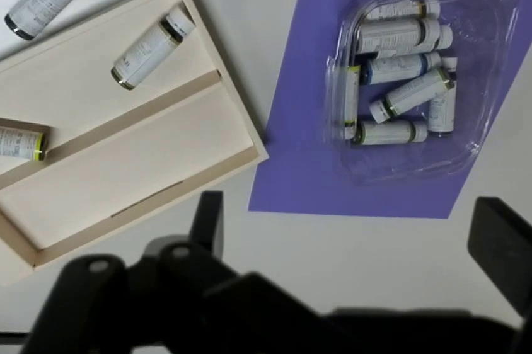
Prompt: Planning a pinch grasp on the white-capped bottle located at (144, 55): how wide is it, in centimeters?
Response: 2.6cm

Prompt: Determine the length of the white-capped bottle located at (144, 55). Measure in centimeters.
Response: 7.9cm

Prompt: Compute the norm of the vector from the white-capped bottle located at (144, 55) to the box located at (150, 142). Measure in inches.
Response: 3.5in

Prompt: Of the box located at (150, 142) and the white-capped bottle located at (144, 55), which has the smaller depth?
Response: the white-capped bottle

